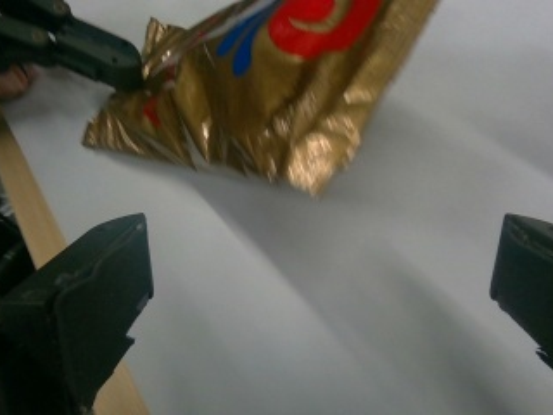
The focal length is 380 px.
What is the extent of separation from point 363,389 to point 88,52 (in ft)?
0.642

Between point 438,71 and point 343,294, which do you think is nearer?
point 343,294

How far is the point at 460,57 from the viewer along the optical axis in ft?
0.571

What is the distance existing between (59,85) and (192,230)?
16.2 centimetres

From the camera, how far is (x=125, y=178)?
0.677 feet

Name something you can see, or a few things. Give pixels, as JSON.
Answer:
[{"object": "bag", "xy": [286, 78]}]

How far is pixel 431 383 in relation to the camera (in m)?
0.126

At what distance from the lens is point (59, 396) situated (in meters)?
0.061

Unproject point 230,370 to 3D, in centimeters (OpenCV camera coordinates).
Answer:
(-1.8, 6.5, 14.9)

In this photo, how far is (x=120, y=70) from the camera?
19.0 centimetres

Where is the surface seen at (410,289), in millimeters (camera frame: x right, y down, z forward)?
(50, 31, 140)

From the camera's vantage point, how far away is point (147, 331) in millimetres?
167

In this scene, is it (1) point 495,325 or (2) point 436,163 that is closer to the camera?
(1) point 495,325

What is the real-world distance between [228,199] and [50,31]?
13.4 centimetres

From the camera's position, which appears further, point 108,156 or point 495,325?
point 108,156

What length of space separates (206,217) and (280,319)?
6.1cm

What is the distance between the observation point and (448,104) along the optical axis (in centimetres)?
16.6

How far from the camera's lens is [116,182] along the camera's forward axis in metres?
0.207
